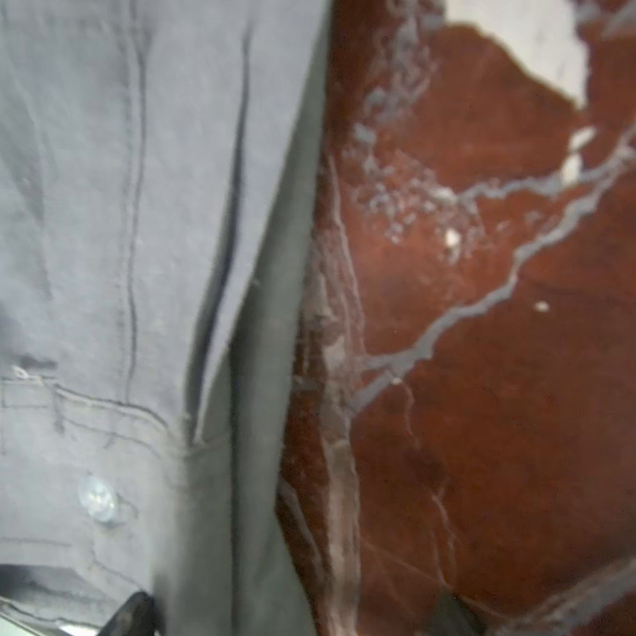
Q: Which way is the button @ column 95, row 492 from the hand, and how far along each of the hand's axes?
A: 4.5 centimeters left, 1.9 centimeters up and 1.6 centimeters forward to get there.
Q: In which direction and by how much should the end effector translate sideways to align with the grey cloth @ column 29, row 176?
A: Best guess: 5.1 centimeters left.
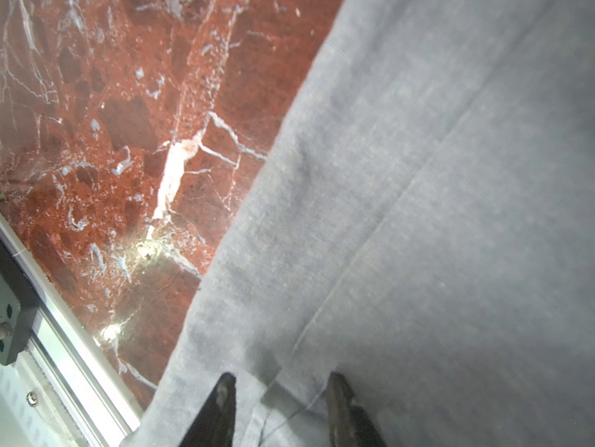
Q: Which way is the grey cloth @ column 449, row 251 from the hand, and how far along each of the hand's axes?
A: 4.8 centimeters right, 4.8 centimeters up and 0.3 centimeters forward to get there.
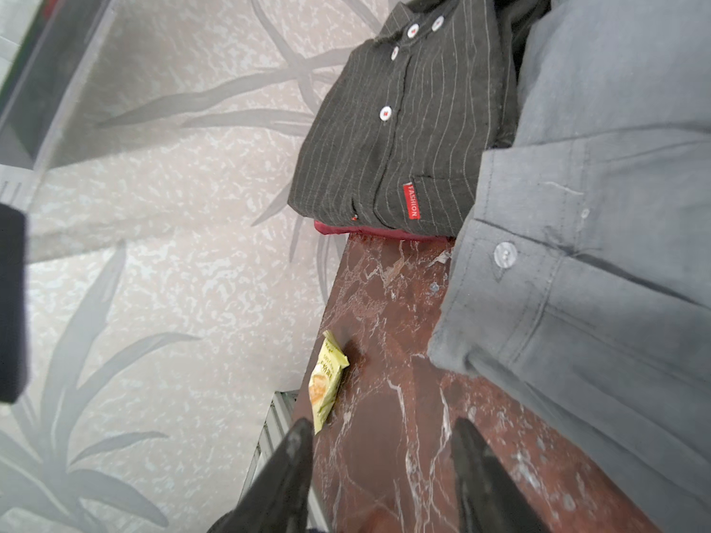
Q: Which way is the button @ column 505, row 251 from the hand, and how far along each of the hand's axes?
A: 6.3 centimeters right, 1.7 centimeters up and 7.4 centimeters forward to get there.
